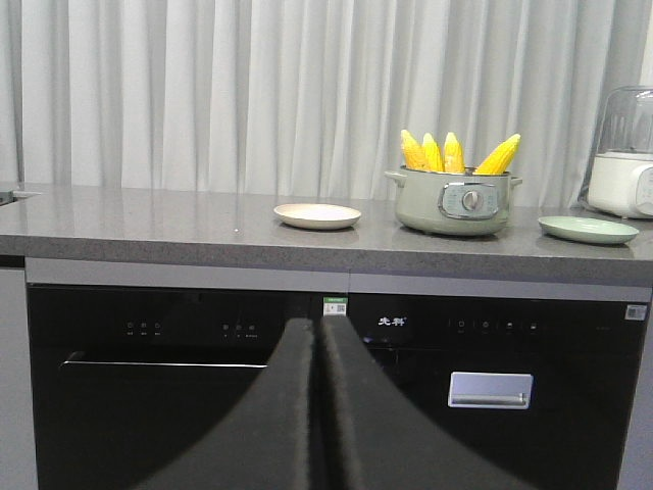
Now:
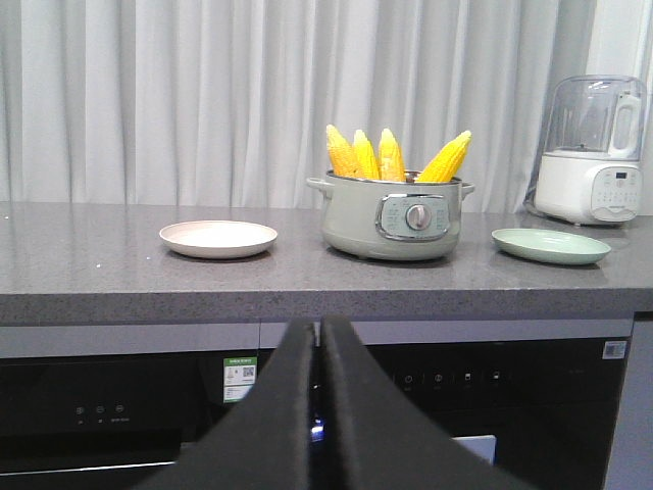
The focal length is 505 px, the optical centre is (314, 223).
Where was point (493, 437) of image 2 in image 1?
[530, 376]
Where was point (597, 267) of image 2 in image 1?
[626, 247]
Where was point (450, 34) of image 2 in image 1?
[511, 51]
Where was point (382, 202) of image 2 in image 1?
[443, 189]
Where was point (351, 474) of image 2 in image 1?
on the gripper
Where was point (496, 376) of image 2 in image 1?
[533, 326]
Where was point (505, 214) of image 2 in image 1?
[560, 209]
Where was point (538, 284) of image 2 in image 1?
[568, 255]
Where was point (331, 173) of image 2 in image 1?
[403, 167]
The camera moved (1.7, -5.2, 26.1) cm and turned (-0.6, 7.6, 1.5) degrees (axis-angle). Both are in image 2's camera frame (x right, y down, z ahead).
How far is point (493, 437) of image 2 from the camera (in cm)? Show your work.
In image 1: (530, 376)
Lens distortion: small
With the camera's turn undone = (530, 376) rotated by (0.6, -7.6, -1.5) degrees = (458, 359)
Shift in y = 359 - 437 = -78 px
Pixels from centre = 359 - 223 = 136 px
Depth = (focal length · move down - pixels from centre · move ahead) / shift = (505 · (-5.2) - 136 · 26.1) / (-78) = (-2626 - 3549.6) / (-78) = -6175.6 / (-78) = 79.2 cm
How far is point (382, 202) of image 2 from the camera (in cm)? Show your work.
In image 1: (443, 189)
Lens distortion: small
With the camera's turn undone = (443, 189) rotated by (0.6, -7.6, -1.5) degrees = (373, 182)
Shift in y = 182 - 202 = -20 px
Pixels from centre = 182 - 223 = -41 px
Depth = (focal length · move down - pixels from centre · move ahead) / shift = (505 · (-5.2) - (-41) · 26.1) / (-20) = (-2626 - (-1070.1)) / (-20) = -1555.9 / (-20) = 77.8 cm
